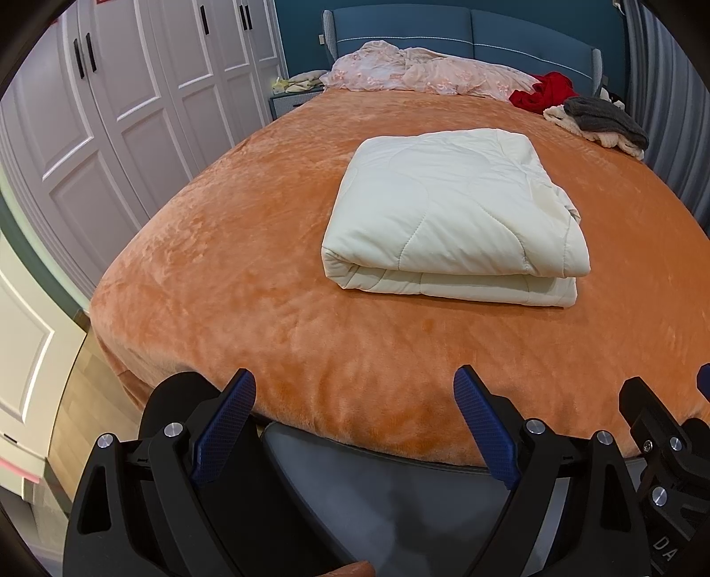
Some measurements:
Which lies at the greater depth: the spot at pixel x=507, y=293 or the spot at pixel x=415, y=527? -> the spot at pixel x=507, y=293
Work out how far the spot at pixel x=366, y=483 is from the camera's viewpoint. -> 19.1 cm or so.
I wonder if the spot at pixel x=127, y=372 is further away from the camera than the spot at pixel x=542, y=391. -> yes
I'd like the distance from the camera to the spot at pixel x=305, y=98. -> About 146.3 cm.
Based on this photo, what's the distance between the spot at pixel x=415, y=527 and the spot at pixel x=507, y=293? -> 22.5 cm
distance the spot at pixel x=305, y=98 and the spot at pixel x=447, y=181 -> Estimated: 180.1 cm.
Tell me how far it is between the spot at pixel x=127, y=372 and the spot at pixel x=366, y=483. -> My estimate is 45.9 cm.
What's the camera's distance to the spot at pixel x=447, y=181? -> Approximately 22.3 cm.
